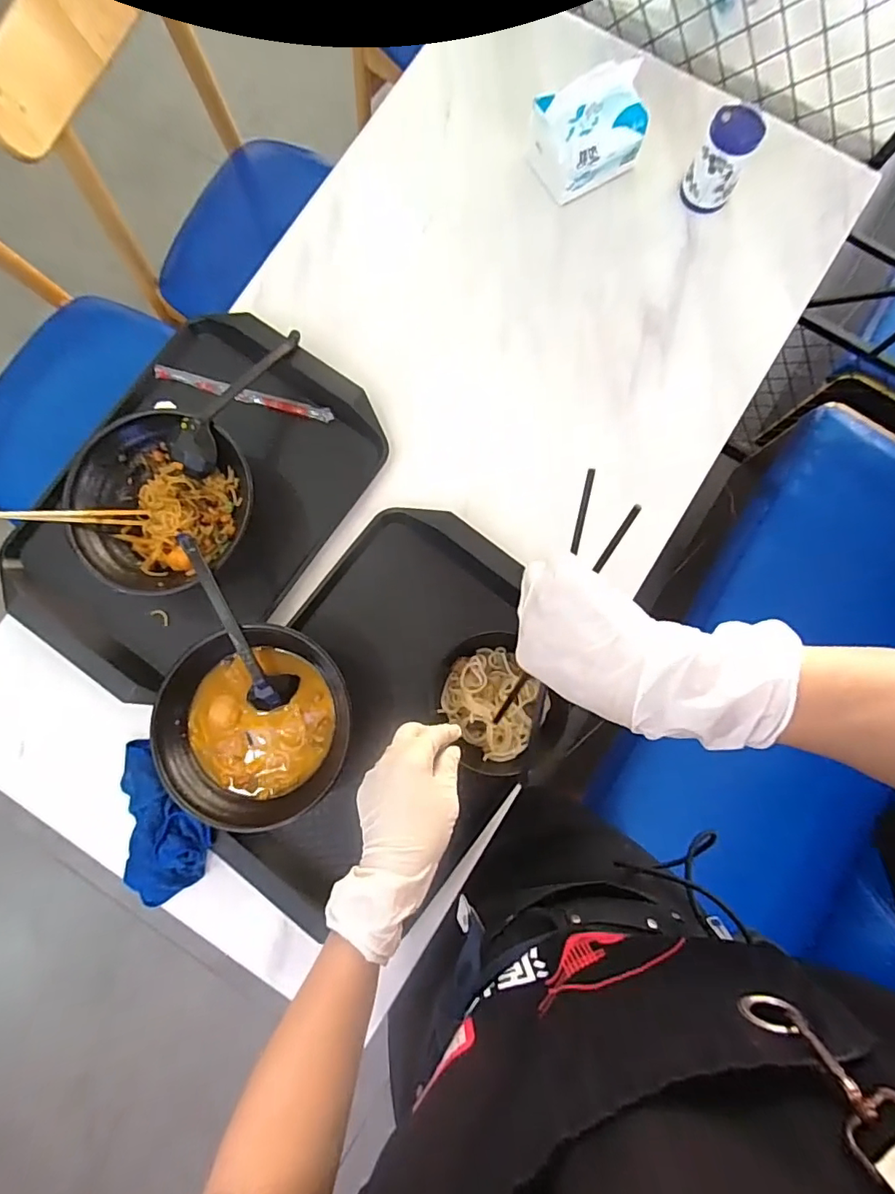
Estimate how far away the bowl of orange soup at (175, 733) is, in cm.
51.0
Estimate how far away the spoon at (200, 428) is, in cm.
56.3
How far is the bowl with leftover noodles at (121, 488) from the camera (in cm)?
53.9
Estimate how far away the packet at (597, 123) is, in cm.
60.3
